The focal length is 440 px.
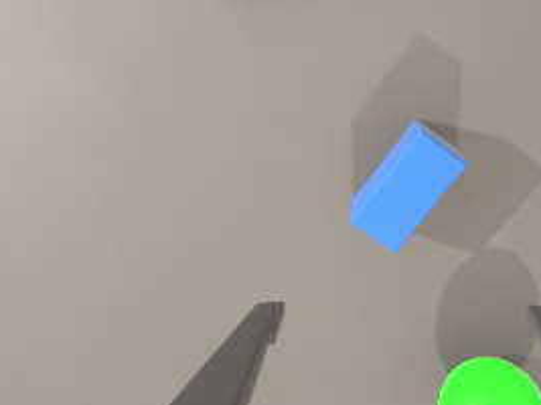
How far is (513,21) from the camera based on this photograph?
0.598ft

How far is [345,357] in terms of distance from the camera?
270 mm

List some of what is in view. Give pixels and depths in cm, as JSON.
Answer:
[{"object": "block", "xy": [406, 185], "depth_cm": 19.2}]

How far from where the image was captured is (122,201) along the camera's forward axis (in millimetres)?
266

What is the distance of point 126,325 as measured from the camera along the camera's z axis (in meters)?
0.295

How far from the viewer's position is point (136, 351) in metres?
0.300
